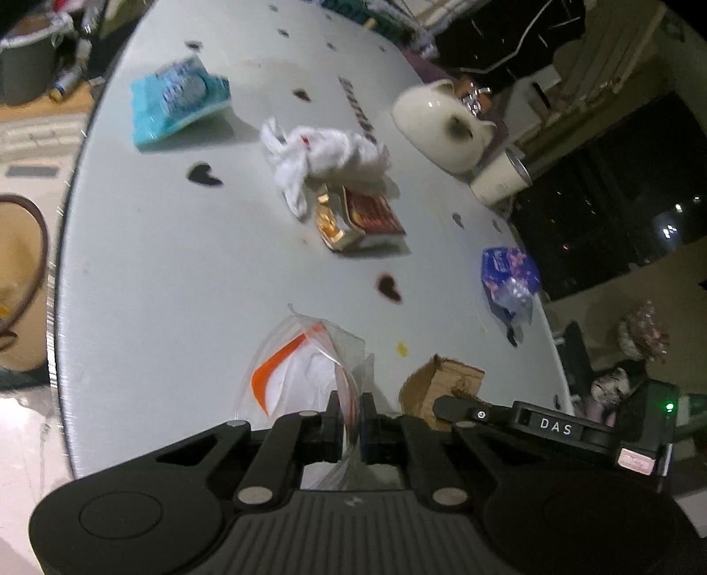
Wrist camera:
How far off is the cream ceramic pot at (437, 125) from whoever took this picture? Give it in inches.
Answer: 17.3 inches.
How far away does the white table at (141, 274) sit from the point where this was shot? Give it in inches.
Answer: 7.1 inches.
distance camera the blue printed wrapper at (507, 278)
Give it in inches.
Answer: 15.6 inches.
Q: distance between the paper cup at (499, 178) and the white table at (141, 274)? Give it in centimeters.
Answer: 55.9 centimeters.
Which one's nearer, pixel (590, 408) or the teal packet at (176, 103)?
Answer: The teal packet at (176, 103).
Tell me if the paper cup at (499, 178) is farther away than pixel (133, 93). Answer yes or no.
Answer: Yes.
